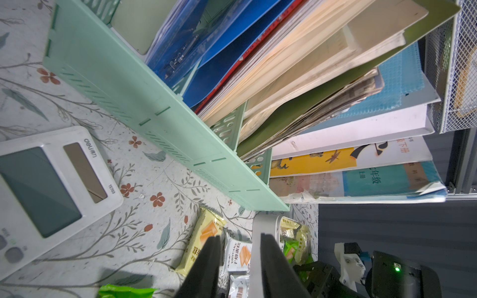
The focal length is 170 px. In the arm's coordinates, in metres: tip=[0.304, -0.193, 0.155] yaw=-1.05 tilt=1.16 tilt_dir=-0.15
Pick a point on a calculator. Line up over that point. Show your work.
Calculator: at (52, 185)
Where the gripper would land: (127, 228)
Gap right in the image ~ -0.064 m
Gap up in the image ~ 0.033 m
Image right, in the arm's axes = (cos(yaw), sin(yaw)) = (cos(-1.05), sin(-1.05)) = (0.498, -0.867)
Image up, in the arm's axes = (-sin(yaw), cos(yaw)) = (0.867, 0.498)
Move = gap right * image right + gap up * image up = -0.064 * (0.498, -0.867) + 0.033 * (0.867, 0.498) = (-0.003, 0.072) m
New position = tip + move = (0.304, -0.193) + (-0.003, 0.072) = (0.301, -0.121) m
Length of the move = sqrt((-0.003)**2 + 0.072**2) = 0.072 m
Lined up before moving (within 0.02 m)? 0.072 >= 0.02, so no
